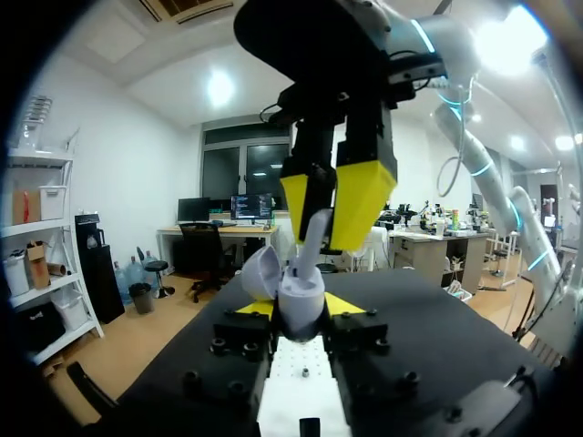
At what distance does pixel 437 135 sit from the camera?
241.0cm

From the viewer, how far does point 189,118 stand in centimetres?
240.1

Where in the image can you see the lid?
(261, 274)

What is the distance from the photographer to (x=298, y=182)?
0.097 meters

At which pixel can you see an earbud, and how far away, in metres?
(314,237), 0.083 metres

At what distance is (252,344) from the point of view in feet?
0.214

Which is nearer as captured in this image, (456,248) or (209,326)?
(209,326)

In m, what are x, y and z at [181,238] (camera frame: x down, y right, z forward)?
(0.251, -1.809, 2.528)

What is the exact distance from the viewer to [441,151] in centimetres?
243.6

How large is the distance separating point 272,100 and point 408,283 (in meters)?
2.699

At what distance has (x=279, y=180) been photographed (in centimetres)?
289.0

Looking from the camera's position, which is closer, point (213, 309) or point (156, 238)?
point (213, 309)

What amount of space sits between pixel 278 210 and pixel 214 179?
123.4 centimetres

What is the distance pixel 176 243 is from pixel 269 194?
1668 mm

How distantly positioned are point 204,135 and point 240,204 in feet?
5.566

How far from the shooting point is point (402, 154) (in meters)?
2.529

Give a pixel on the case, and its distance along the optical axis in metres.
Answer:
[302,309], 0.083 metres

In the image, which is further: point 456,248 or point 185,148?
point 185,148

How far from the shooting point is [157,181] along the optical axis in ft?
6.915

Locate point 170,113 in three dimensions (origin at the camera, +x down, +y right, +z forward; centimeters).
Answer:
(-164.7, -194.6, 204.6)
